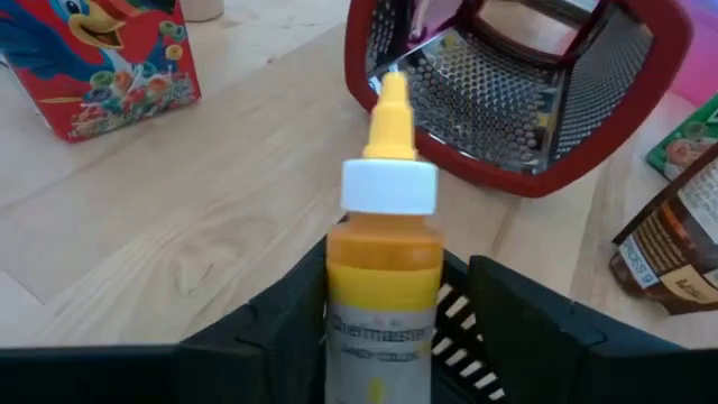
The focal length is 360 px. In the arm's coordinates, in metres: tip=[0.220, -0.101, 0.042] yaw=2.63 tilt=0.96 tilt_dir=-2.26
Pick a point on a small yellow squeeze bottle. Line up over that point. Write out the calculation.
Small yellow squeeze bottle: at (379, 269)
Going straight down, the gripper lands at: (395, 268)
Offset right in the image ~ -0.010 m
Offset up in the image ~ -0.009 m
Image right, in the arm's axes = (cos(yaw), sin(yaw)) = (cos(2.63), sin(2.63)) = (-0.872, 0.490)
Image up, in the arm's axes = (-sin(yaw), cos(yaw)) = (-0.490, -0.872)
Move = offset right * image right + offset up * image up = -0.010 * (-0.872, 0.490) + (-0.009) * (-0.490, -0.872) = (0.013, 0.003) m
Target = tip + move = (0.220, -0.101) + (0.013, 0.003) = (0.233, -0.098) m
Length of the move = sqrt(0.013**2 + 0.003**2) = 0.013 m
Lined up already (within 0.02 m)? 0.013 < 0.02, so yes
